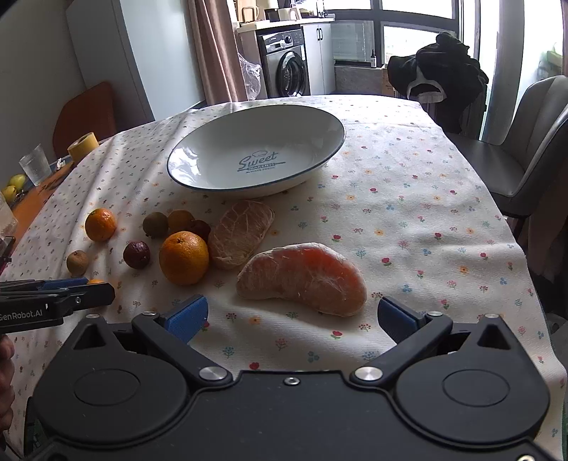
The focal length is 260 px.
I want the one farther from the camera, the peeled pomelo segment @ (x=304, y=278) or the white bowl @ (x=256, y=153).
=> The white bowl
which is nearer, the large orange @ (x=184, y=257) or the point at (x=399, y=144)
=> The large orange @ (x=184, y=257)
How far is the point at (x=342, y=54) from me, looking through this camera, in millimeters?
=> 2179 millimeters
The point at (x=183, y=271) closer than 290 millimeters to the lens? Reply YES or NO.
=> YES
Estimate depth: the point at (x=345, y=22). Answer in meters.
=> 1.922 meters
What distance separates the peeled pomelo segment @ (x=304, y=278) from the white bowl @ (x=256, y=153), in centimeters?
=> 19.5 centimeters
